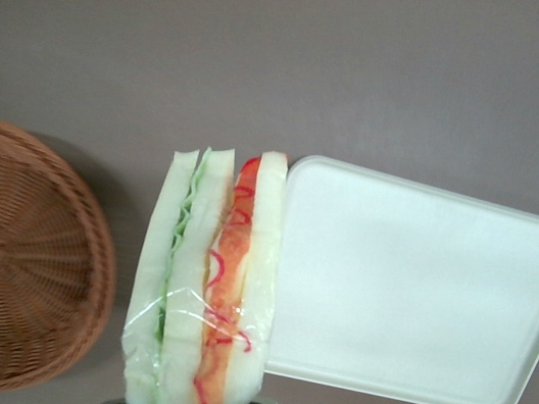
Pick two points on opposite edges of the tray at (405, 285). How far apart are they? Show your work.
Physical span ≈ 27.2 cm
Edges: (394, 398), (438, 188)
Span in pixels = √((438 − 394)² + (398 − 188)²) = 215 px
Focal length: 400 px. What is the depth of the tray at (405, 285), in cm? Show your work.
Depth = focal length × physical span ÷ span in pixels = 400 × 27.2 ÷ 215 = 50.6 cm
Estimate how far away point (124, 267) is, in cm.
46.2
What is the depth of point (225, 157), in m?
0.177
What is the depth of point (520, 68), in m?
0.426
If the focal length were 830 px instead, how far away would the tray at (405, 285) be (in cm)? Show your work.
Depth = focal length × physical span ÷ span in pixels = 830 × 27.2 ÷ 215 = 105.0 cm
